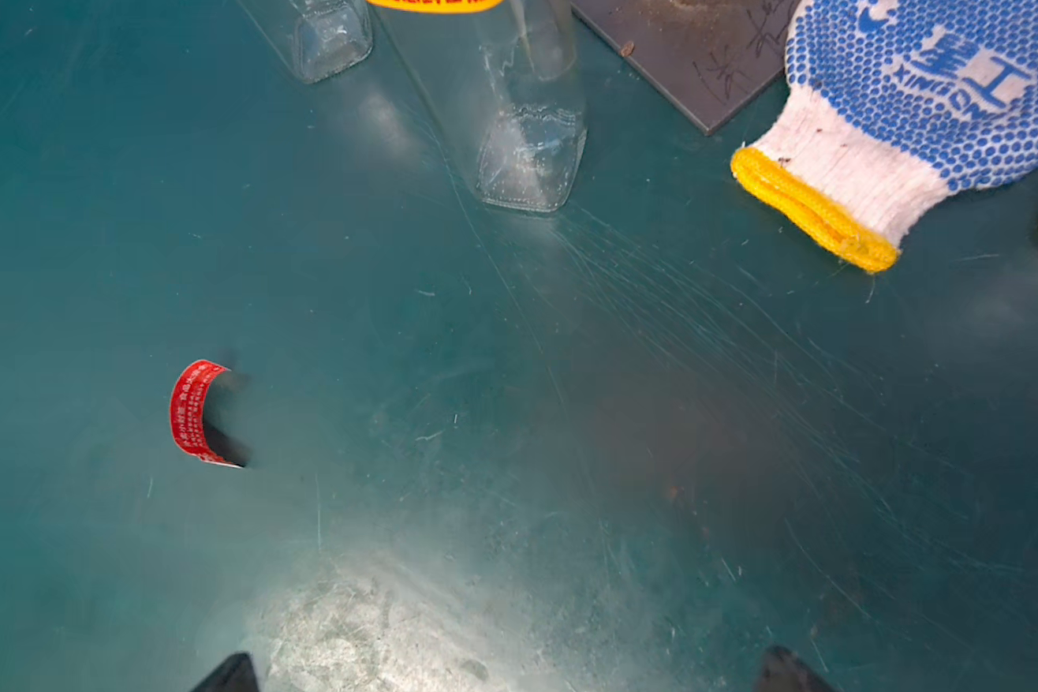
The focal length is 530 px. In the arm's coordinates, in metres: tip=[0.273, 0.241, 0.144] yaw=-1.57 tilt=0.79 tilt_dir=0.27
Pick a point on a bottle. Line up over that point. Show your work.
Bottle: at (471, 4)
Where the gripper would land: (583, 611)
Offset right in the picture ≈ -0.018 m
Offset up in the picture ≈ 0.180 m
Picture right, in the arm's axes = (cos(yaw), sin(yaw)) = (cos(-1.57), sin(-1.57)) = (0.001, -1.000)
Picture up, in the arm's axes = (-sin(yaw), cos(yaw)) = (1.000, 0.001)
Move = offset right × picture right + offset up × picture up = -0.018 × (0.001, -1.000) + 0.180 × (1.000, 0.001) = (0.180, 0.018) m
New position = tip + move = (0.273, 0.241) + (0.180, 0.018) = (0.453, 0.259) m
Length of the move = √(0.180² + 0.018²) = 0.181 m
Lined up already (within 0.02 m)? 0.181 ≥ 0.02, so no
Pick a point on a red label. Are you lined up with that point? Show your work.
Red label: at (187, 405)
Where the gripper would land: (583, 611)
Offset right in the picture ≈ -0.207 m
Offset up in the picture ≈ 0.091 m
Picture right, in the arm's axes = (cos(yaw), sin(yaw)) = (cos(-1.57), sin(-1.57)) = (0.001, -1.000)
Picture up, in the arm's axes = (-sin(yaw), cos(yaw)) = (1.000, 0.001)
Move = offset right × picture right + offset up × picture up = -0.207 × (0.001, -1.000) + 0.091 × (1.000, 0.001) = (0.091, 0.207) m
New position = tip + move = (0.273, 0.241) + (0.091, 0.207) = (0.364, 0.448) m
Length of the move = √(0.091² + 0.207²) = 0.226 m
Lined up (within 0.02 m)? 0.226 ≥ 0.02, so no
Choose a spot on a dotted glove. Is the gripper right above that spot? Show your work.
Dotted glove: at (960, 50)
Where the gripper would land: (583, 611)
Offset right in the picture ≈ 0.168 m
Offset up in the picture ≈ 0.214 m
Picture right, in the arm's axes = (cos(yaw), sin(yaw)) = (cos(-1.57), sin(-1.57)) = (0.001, -1.000)
Picture up, in the arm's axes = (-sin(yaw), cos(yaw)) = (1.000, 0.001)
Move = offset right × picture right + offset up × picture up = 0.168 × (0.001, -1.000) + 0.214 × (1.000, 0.001) = (0.214, -0.168) m
New position = tip + move = (0.273, 0.241) + (0.214, -0.168) = (0.487, 0.073) m
Length of the move = √(0.214² + (-0.168)²) = 0.272 m
Lined up (within 0.02 m)? 0.272 ≥ 0.02, so no
